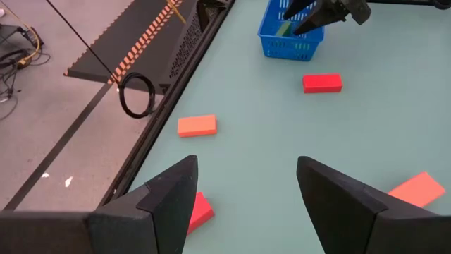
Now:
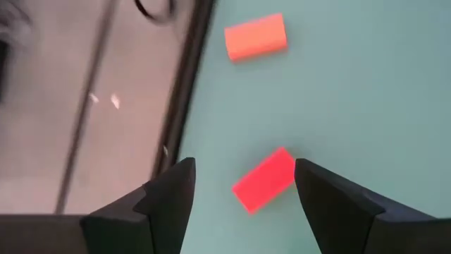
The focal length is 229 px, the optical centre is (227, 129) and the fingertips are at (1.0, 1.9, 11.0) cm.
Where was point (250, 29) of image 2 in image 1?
[194, 120]
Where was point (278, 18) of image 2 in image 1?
[212, 117]
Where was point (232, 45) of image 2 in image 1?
[182, 128]
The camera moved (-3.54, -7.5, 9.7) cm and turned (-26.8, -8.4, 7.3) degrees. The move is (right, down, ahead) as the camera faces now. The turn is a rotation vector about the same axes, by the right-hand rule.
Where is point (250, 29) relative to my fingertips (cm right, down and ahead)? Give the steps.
In image 1: (194, 120)
Lens distortion: small
With the camera's turn undone = (194, 120) rotated by (26.8, 8.4, -7.3) degrees = (218, 6)
Parallax in x = 218 - 250 = -32 px
Pixels from centre = 218 - 227 = -9 px
Depth = (focal length · move right - pixels from centre · move ahead) / parallax = (229 · (-3.54) - (-9) · 9.7) / (-32) = (-810.66 - (-87.3)) / (-32) = -723.36 / (-32) = 22.6 cm
Right of the camera = (x - centre x) · depth / focal length = (250 - 227) · 22.6 / 229 = 2.3 cm
Down from the camera = (y - centre y) · depth / focal length = (29 - 129) · 22.6 / 229 = -9.9 cm
From the fingertips = (right, down, depth) - fingertips = (2.3, -9.9, 22.6) - (1.0, 1.9, 11.0) = (1.3, -11.8, 11.6) cm
Between the fingers? no
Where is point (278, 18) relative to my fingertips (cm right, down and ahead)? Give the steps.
In image 1: (212, 117)
Lens distortion: small
With the camera's turn undone = (212, 117) rotated by (26.8, 8.4, -7.3) degrees = (237, -2)
Parallax in x = 237 - 278 = -41 px
Pixels from centre = 237 - 227 = 10 px
Depth = (focal length · move right - pixels from centre · move ahead) / parallax = (229 · (-3.54) - 10 · 9.7) / (-41) = (-810.66 - 97) / (-41) = -907.66 / (-41) = 22.1 cm
Right of the camera = (x - centre x) · depth / focal length = (278 - 227) · 22.1 / 229 = 4.9 cm
Down from the camera = (y - centre y) · depth / focal length = (18 - 129) · 22.1 / 229 = -10.7 cm
From the fingertips = (right, down, depth) - fingertips = (4.9, -10.7, 22.1) - (1.0, 1.9, 11.0) = (3.9, -12.6, 11.1) cm
Between the fingers? no
